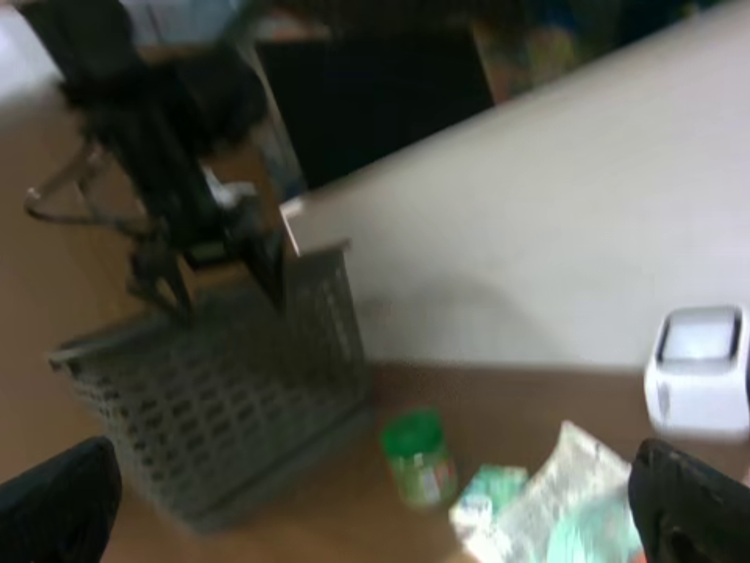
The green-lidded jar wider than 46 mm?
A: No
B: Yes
B
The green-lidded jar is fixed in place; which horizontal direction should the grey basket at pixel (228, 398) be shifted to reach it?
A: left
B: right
B
